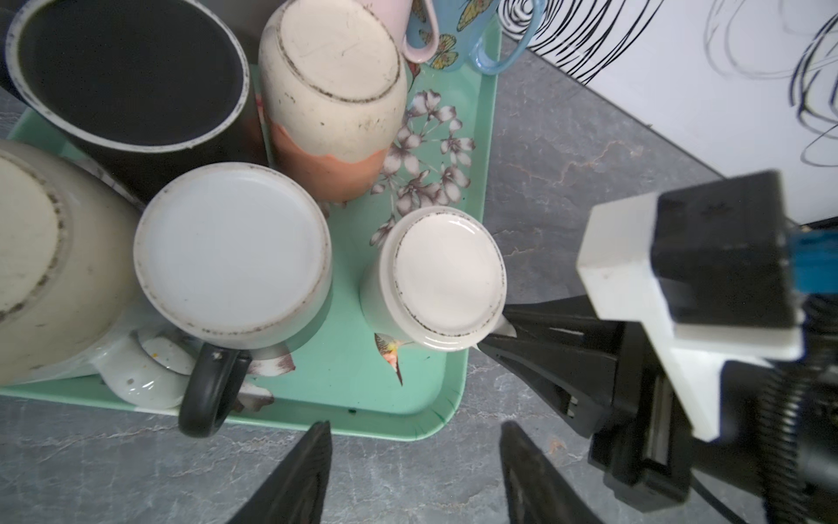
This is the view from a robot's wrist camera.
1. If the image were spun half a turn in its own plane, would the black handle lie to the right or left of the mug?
right
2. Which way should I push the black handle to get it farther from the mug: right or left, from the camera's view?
left
